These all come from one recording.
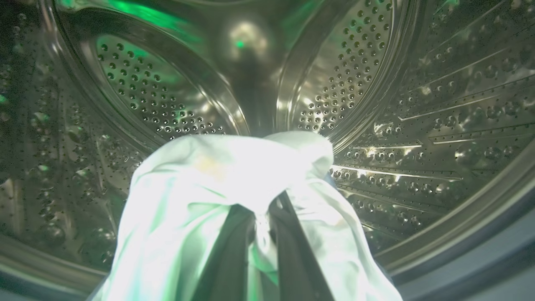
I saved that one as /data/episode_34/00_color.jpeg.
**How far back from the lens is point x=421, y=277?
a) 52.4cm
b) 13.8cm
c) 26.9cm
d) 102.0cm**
b)

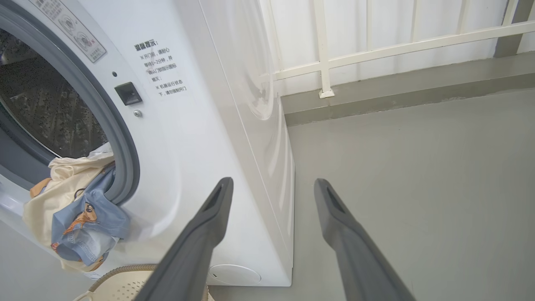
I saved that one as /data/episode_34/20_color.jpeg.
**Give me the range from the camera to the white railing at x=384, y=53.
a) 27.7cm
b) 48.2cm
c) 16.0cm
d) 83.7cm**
d)

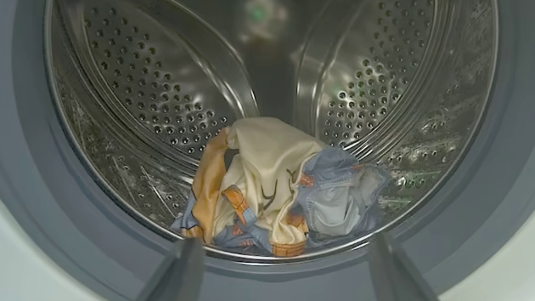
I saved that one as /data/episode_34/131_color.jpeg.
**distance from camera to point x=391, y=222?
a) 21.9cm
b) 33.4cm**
b)

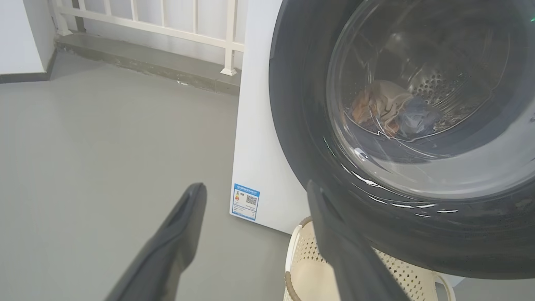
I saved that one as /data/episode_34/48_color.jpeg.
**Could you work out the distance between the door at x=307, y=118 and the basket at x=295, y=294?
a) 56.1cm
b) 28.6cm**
b)

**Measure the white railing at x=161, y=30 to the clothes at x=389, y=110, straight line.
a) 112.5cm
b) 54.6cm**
a)

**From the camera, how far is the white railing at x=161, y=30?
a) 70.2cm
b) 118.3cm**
b)

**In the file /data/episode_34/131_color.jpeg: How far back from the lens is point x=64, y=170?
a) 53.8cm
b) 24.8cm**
b)

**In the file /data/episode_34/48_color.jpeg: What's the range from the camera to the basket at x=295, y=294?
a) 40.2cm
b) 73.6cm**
a)

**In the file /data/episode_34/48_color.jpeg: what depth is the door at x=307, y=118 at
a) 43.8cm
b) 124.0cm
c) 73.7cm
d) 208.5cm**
a)

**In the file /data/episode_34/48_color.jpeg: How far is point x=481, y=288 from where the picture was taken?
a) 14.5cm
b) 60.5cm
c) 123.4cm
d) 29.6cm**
b)

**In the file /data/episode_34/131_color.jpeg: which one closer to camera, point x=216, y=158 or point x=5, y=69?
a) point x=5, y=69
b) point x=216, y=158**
a)

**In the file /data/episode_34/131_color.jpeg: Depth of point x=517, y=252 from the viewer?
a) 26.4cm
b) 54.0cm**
a)

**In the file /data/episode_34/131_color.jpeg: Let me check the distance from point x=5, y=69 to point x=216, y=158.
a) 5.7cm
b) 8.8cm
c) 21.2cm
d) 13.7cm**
c)

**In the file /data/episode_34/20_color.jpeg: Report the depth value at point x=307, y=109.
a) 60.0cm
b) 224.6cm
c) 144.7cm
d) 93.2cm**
d)

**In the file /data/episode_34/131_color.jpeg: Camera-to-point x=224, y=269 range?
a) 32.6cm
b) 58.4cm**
a)

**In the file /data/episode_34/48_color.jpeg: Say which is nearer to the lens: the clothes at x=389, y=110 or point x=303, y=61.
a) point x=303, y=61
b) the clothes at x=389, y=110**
a)

